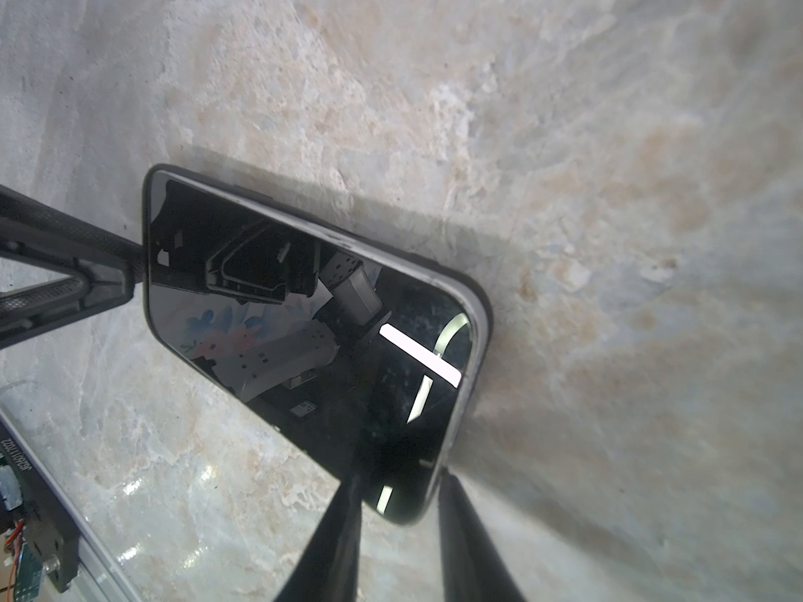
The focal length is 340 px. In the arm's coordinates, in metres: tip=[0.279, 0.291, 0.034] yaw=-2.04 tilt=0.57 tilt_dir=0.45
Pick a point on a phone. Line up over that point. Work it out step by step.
Phone: pixel (326, 324)
Spot straight below the gripper: (407, 479)
Gap right in the picture: about -0.027 m
Gap up in the picture: about 0.041 m
Picture right, in the arm's axes = (cos(yaw), sin(yaw)) = (cos(-2.04), sin(-2.04)) = (-0.452, -0.892)
Picture up, in the arm's axes = (-sin(yaw), cos(yaw)) = (0.892, -0.452)
Move = gap right * picture right + gap up * picture up = -0.027 * (-0.452, -0.892) + 0.041 * (0.892, -0.452) = (0.049, 0.006) m
Target = tip + move = (0.279, 0.291) + (0.049, 0.006) = (0.328, 0.297) m
Length of the move = sqrt(0.049^2 + 0.006^2) = 0.049 m
Lined up to begin with (within 0.02 m)? 0.049 >= 0.02, so no
